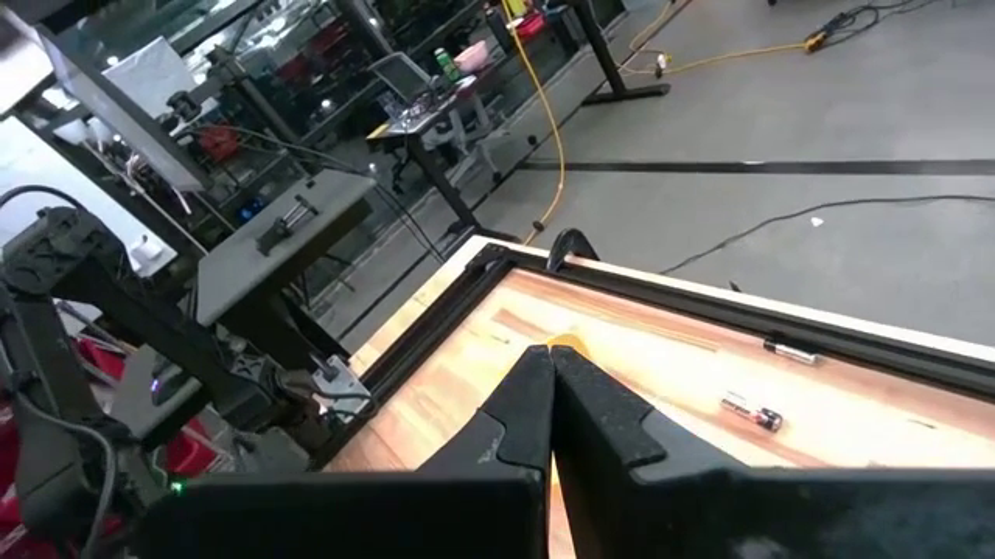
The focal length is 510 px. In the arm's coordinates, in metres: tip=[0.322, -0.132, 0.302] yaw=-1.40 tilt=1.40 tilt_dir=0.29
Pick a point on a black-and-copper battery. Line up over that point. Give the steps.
Black-and-copper battery: at (737, 404)
Where the gripper would land: below the image
Offset right in the image ≈ 0.024 m
Offset up in the image ≈ 0.221 m
Image right, in the arm's axes = (cos(yaw), sin(yaw)) = (cos(-1.40), sin(-1.40)) = (0.170, -0.985)
Image up, in the arm's axes = (-sin(yaw), cos(yaw)) = (0.985, 0.170)
Move = offset right × image right + offset up × image up = 0.024 × (0.170, -0.985) + 0.221 × (0.985, 0.170) = (0.222, 0.014) m
New position = tip + move = (0.322, -0.132) + (0.222, 0.014) = (0.544, -0.118) m
Distance to move = √(0.222² + 0.014²) = 0.222 m
Lined up to begin with (within 0.02 m)? 0.222 ≥ 0.02, so no
